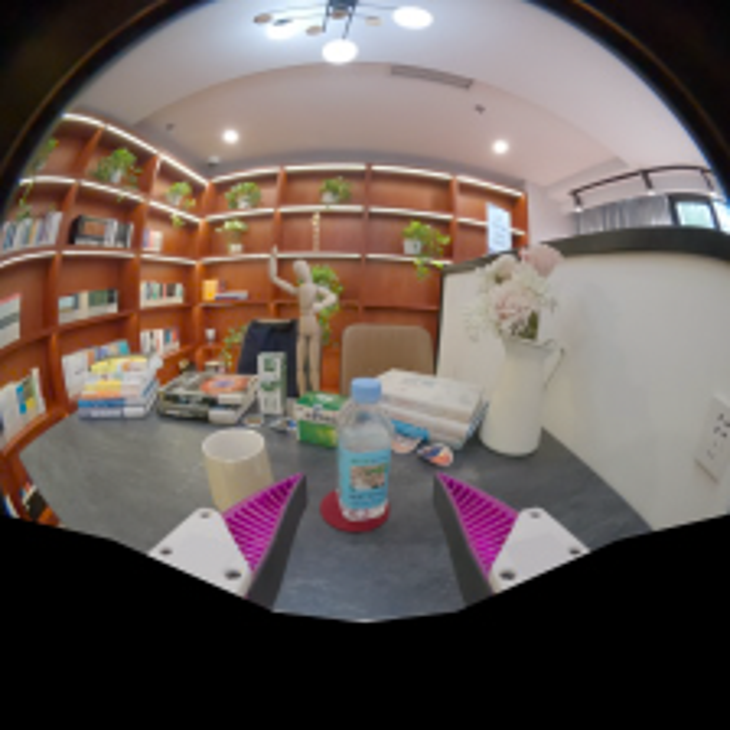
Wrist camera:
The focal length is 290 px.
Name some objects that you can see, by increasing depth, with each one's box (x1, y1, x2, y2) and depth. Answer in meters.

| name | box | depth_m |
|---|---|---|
| white mug | [202, 430, 274, 512] | 0.268 |
| plastic water bottle | [339, 378, 394, 521] | 0.270 |
| red round coaster | [319, 492, 388, 531] | 0.314 |
| pink flower bouquet | [466, 244, 561, 339] | 0.377 |
| white pitcher vase | [479, 336, 557, 456] | 0.434 |
| green box | [293, 391, 349, 446] | 0.470 |
| book | [378, 368, 482, 424] | 0.532 |
| wooden mannequin figure | [270, 248, 339, 394] | 0.534 |
| white green box | [257, 352, 287, 414] | 0.569 |
| beige chair | [339, 323, 433, 394] | 1.172 |
| green potted plant | [166, 182, 196, 228] | 1.652 |
| green potted plant | [225, 182, 261, 209] | 2.033 |
| green potted plant | [215, 218, 248, 254] | 2.120 |
| green potted plant | [319, 176, 352, 205] | 2.126 |
| green potted plant | [404, 222, 450, 280] | 2.198 |
| green potted plant | [310, 264, 342, 345] | 2.221 |
| green potted plant | [222, 323, 248, 372] | 2.359 |

